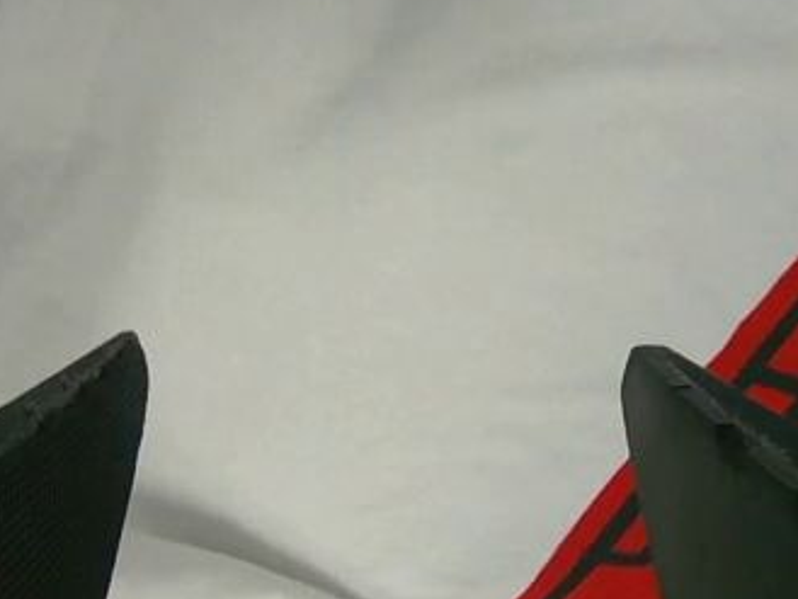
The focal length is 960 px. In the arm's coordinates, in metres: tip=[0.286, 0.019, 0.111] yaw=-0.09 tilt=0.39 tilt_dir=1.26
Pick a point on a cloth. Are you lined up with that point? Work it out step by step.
Cloth: pixel (479, 25)
Going straight down, the gripper lands at: (360, 119)
Error right in the picture ≈ 0.029 m
Error up in the picture ≈ 0.024 m
Picture right, in the arm's axes = (cos(yaw), sin(yaw)) = (cos(-0.09), sin(-0.09)) = (0.996, -0.090)
Picture up, in the arm's axes = (-sin(yaw), cos(yaw)) = (0.090, 0.996)
Move = error right × picture right + error up × picture up = 0.029 × (0.996, -0.090) + 0.024 × (0.090, 0.996) = (0.031, 0.021) m
Goal = tip + move = (0.286, 0.019) + (0.031, 0.021) = (0.317, 0.040) m
Length of the move = √(0.031² + 0.021²) = 0.037 m
Lined up (within 0.02 m)? 0.037 ≥ 0.02, so no
